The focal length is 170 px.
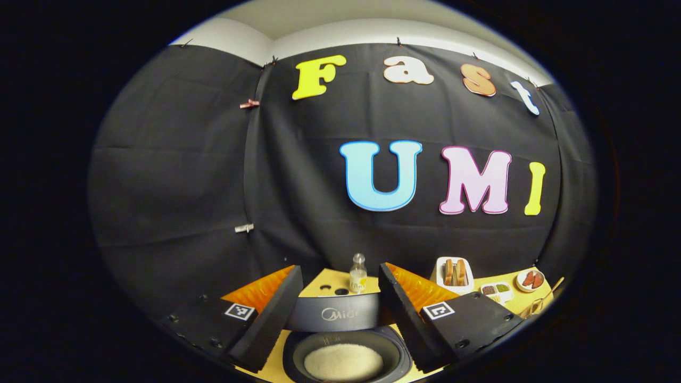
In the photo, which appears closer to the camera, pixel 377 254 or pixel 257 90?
pixel 377 254

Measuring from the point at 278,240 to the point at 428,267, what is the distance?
72.8 centimetres

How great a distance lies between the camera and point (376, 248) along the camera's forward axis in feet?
2.180

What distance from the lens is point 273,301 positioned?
0.082m

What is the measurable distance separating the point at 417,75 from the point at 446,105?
0.700 feet

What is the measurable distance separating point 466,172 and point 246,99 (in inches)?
46.89

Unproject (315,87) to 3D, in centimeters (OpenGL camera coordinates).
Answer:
(-13.5, 61.7, -69.1)

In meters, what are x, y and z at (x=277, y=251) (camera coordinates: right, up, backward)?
(-0.340, -0.340, -0.805)

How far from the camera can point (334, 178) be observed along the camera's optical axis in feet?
2.297

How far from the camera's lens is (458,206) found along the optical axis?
0.546 metres

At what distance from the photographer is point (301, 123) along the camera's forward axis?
72.9 cm

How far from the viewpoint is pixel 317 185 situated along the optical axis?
28.69 inches

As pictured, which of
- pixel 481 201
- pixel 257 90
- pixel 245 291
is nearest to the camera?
pixel 245 291

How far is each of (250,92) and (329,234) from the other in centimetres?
103.6

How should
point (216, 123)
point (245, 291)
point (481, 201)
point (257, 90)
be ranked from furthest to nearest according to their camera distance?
point (257, 90) → point (216, 123) → point (481, 201) → point (245, 291)

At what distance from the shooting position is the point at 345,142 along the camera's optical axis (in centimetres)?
66.9

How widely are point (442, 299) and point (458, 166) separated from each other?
0.629 m

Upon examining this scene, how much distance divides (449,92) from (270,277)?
0.857 m

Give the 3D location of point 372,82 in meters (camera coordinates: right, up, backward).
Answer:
(0.138, 0.574, -0.599)

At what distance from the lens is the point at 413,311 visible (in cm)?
6.7

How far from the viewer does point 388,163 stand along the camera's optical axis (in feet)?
2.050

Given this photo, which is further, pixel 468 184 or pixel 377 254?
pixel 377 254

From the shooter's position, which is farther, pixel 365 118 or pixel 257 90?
pixel 257 90
